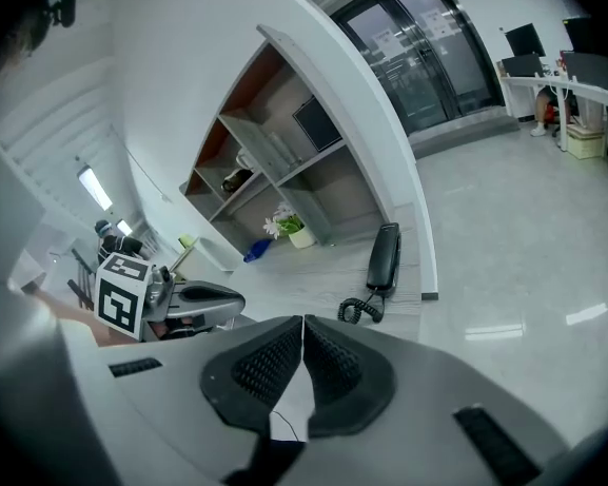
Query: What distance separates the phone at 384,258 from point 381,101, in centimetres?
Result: The estimated distance from point 381,101 to the phone at 384,258 is 45.7 cm.
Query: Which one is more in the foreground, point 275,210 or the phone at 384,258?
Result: For point 275,210 versus the phone at 384,258, closer to the camera is the phone at 384,258.
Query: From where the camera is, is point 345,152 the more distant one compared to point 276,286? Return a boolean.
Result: False
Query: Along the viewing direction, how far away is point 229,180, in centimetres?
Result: Point 229,180 lies at roughly 58.1 cm from the camera.
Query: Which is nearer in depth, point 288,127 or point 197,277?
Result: The nearer to the camera, of point 288,127 and point 197,277, is point 288,127.
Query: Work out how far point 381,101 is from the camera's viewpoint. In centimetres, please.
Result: The camera depth at point 381,101 is 34.6 cm.
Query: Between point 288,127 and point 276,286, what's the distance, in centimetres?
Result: The vector from point 288,127 to point 276,286 has a length of 54.9 cm.
